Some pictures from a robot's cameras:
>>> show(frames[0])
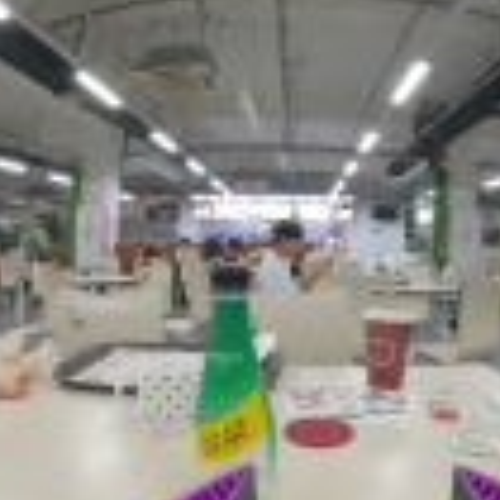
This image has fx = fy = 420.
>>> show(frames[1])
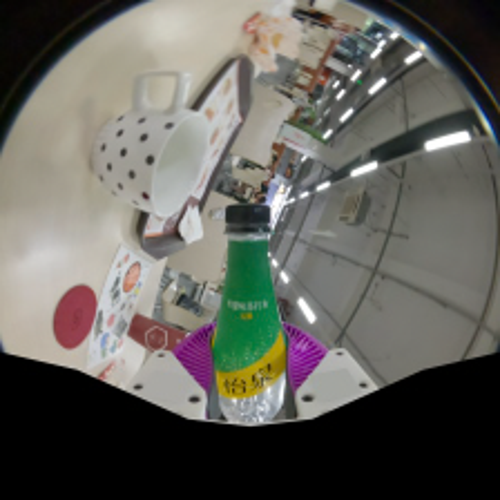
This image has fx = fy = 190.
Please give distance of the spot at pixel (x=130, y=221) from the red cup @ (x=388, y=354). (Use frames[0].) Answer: 8.05 m
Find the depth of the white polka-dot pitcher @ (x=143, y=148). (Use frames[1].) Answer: 0.10 m
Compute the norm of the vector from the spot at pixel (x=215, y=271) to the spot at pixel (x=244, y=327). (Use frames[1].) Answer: 0.65 m
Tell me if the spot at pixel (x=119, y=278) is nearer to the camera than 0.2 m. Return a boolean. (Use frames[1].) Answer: False
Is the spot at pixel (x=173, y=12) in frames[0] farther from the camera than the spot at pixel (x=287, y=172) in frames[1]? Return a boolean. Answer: False
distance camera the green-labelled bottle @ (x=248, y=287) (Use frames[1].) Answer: 0.10 m
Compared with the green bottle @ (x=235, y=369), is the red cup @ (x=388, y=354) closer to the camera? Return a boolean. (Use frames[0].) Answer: False
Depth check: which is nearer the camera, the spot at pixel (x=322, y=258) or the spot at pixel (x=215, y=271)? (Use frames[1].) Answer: The spot at pixel (x=215, y=271)
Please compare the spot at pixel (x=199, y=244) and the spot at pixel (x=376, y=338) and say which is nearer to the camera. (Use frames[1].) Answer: The spot at pixel (x=199, y=244)
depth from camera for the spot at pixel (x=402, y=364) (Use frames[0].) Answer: 0.63 m
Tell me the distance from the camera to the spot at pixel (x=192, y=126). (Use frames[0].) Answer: 7.44 m
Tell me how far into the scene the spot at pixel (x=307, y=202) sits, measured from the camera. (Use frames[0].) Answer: 7.88 m
